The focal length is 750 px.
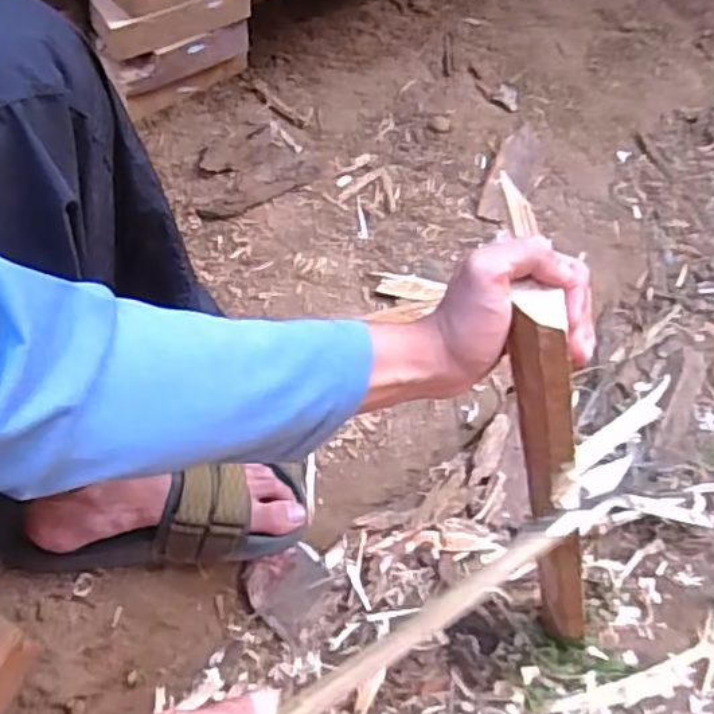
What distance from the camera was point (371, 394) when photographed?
0.439 m

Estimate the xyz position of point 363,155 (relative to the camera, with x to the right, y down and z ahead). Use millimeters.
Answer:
(7, -252, 906)

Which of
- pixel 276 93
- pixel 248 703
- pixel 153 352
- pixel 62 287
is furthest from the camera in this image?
pixel 276 93

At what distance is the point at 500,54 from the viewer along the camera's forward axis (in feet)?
3.364

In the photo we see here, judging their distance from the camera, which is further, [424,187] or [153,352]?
[424,187]

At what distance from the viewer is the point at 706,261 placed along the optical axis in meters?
0.990

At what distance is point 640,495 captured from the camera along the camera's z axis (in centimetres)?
83.8

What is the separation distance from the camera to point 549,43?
3.469 ft

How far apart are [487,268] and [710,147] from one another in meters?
0.833

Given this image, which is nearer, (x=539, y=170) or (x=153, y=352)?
(x=153, y=352)

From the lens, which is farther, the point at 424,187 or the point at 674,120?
the point at 674,120

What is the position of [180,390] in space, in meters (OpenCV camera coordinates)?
(-0.088, 0.015, 0.367)

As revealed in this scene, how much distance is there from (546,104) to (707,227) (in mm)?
263

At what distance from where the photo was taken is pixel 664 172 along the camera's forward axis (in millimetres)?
1047

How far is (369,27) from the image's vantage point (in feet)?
3.220

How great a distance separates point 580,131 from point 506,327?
2.286 ft

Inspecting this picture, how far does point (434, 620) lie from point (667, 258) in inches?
26.59

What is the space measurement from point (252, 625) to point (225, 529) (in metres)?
0.136

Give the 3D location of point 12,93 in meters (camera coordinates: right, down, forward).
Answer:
(-0.144, -0.110, 0.288)

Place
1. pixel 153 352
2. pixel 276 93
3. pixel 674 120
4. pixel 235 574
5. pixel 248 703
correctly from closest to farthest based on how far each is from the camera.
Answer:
1. pixel 153 352
2. pixel 248 703
3. pixel 235 574
4. pixel 276 93
5. pixel 674 120

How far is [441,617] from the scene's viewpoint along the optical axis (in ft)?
1.541

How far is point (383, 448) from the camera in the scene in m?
0.769

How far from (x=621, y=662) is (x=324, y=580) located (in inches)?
11.38
